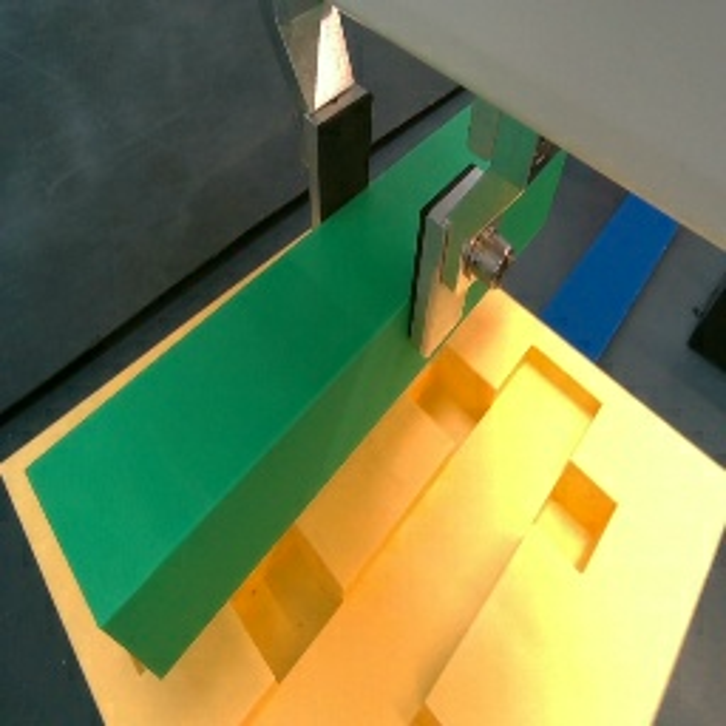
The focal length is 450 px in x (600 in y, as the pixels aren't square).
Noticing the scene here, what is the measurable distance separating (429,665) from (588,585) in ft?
0.218

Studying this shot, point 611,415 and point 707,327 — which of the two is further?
point 707,327

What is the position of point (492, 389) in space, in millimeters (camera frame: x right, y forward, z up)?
(67, 218, -9)

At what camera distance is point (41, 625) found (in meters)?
0.208

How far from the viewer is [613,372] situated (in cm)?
29.2

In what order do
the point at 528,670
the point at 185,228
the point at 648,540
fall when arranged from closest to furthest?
the point at 528,670 < the point at 648,540 < the point at 185,228

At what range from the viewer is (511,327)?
235mm

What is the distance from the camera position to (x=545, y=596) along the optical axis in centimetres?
17.0

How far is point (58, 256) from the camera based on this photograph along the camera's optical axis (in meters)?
0.271

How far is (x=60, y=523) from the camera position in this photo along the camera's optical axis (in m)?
0.092

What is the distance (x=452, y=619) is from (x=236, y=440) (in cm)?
11.5

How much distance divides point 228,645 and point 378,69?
1.233 ft

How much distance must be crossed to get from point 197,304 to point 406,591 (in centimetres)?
21.2

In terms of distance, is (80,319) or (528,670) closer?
(528,670)

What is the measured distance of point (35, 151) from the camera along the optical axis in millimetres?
264

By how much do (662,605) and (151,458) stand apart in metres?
0.185

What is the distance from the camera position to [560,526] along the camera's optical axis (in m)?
0.207

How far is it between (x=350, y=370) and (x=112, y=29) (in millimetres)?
283

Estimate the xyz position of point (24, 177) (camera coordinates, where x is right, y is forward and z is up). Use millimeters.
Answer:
(-196, 261, 84)

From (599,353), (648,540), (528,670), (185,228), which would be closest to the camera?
(528,670)

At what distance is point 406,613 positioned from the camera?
0.174 metres

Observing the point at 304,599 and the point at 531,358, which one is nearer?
the point at 304,599

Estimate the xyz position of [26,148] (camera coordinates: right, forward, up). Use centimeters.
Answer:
(-19.5, 26.2, 9.7)
